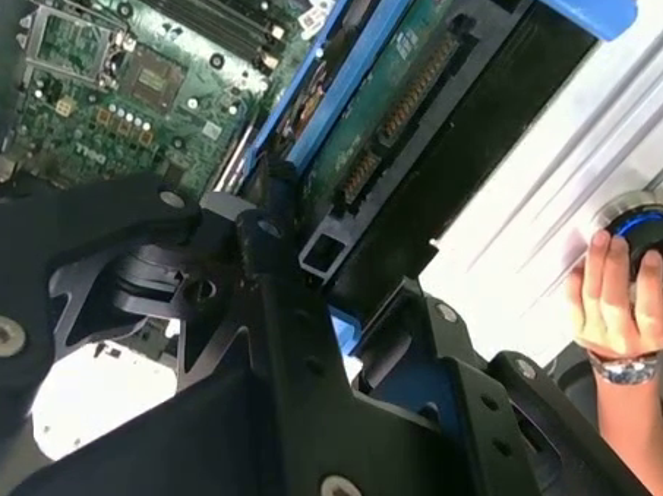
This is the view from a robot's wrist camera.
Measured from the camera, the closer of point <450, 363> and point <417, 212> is point <450, 363>.
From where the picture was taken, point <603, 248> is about 48.3 cm away.
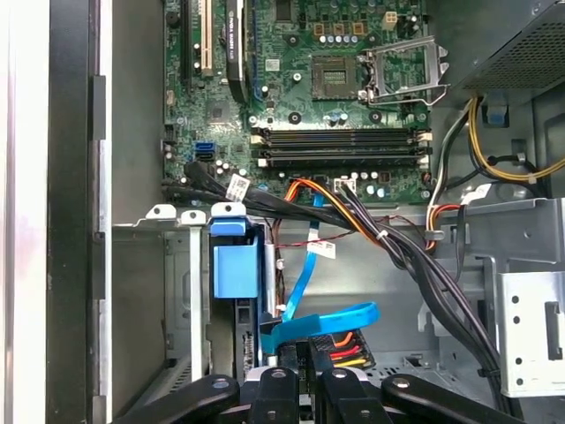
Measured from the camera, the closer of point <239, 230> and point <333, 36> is point <239, 230>.
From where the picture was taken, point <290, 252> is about 33.2 cm away.
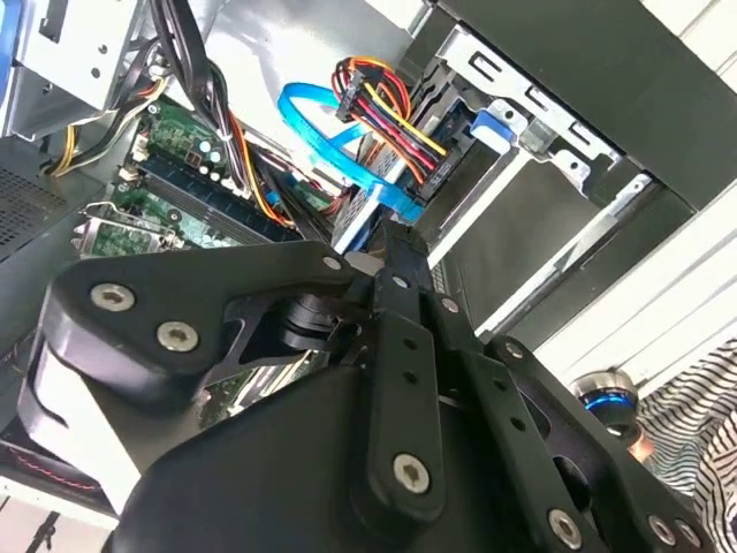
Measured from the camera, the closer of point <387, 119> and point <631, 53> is point <631, 53>.
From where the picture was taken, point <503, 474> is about 7.3 cm away.
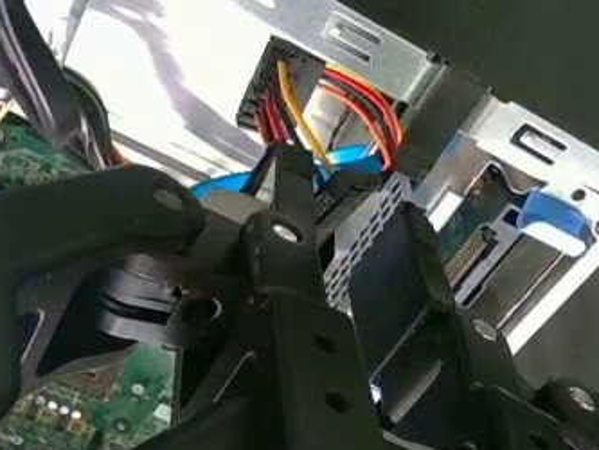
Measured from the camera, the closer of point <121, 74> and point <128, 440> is point <121, 74>.
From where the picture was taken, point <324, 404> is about 7.9 cm away.
